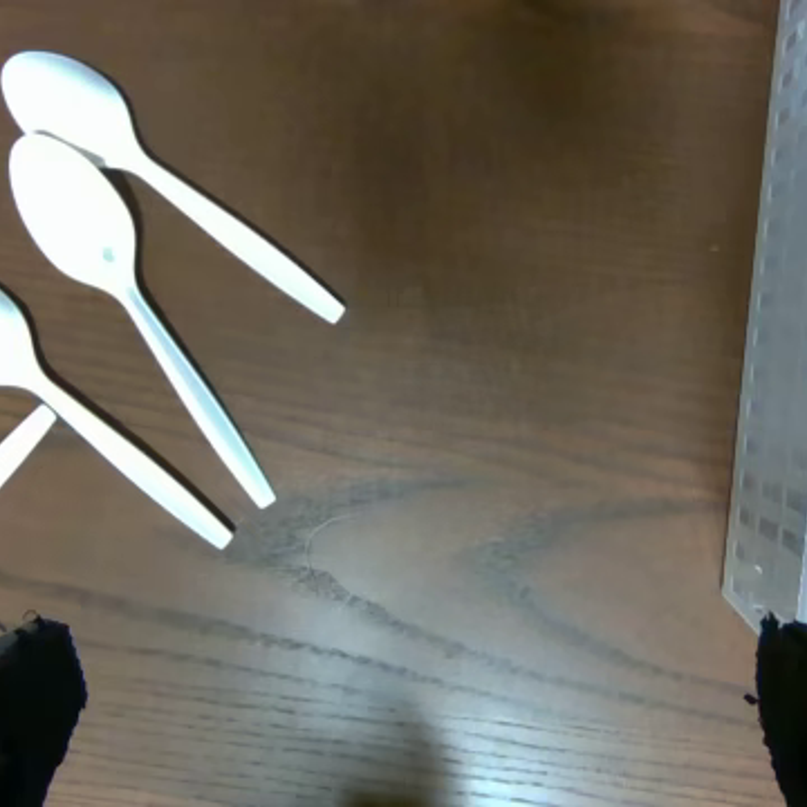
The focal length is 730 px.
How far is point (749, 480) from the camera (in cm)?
27.2
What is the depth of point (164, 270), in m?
0.290
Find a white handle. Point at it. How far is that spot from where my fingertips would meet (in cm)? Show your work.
Where the fingertips would meet: pixel (402, 662), depth ≈ 9.5 cm
White handle: pixel (207, 411), depth ≈ 29.1 cm
Forward = object depth - fingertip depth = 29.1 - 9.5 = 19.6 cm
Right of the fingertips ≈ -8.0 cm
Down from the fingertips ≈ -3.1 cm
Straight-line distance = √(forward² + right² + down²) = √(19.6² + (-8.0)² + (-3.1)²) = 21.4 cm
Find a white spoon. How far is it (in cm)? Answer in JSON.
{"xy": [68, 200], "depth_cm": 28.2}
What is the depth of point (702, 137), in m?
0.281
